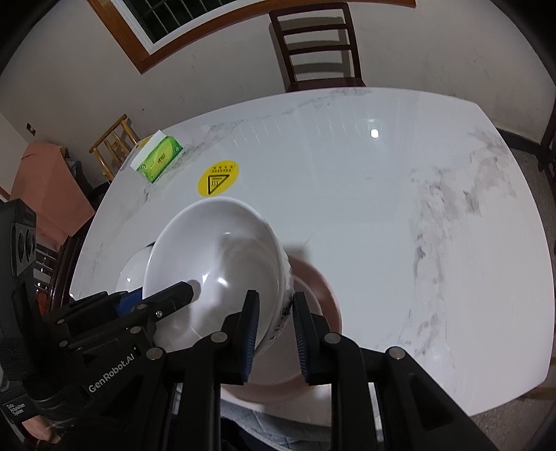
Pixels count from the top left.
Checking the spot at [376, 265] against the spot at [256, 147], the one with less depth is the spot at [376, 265].
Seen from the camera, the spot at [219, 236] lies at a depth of 0.161m.
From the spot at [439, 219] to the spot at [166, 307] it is 0.344m.
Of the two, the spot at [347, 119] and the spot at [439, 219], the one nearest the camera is the spot at [439, 219].
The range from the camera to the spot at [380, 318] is 0.221m.
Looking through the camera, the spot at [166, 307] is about 0.129m away.
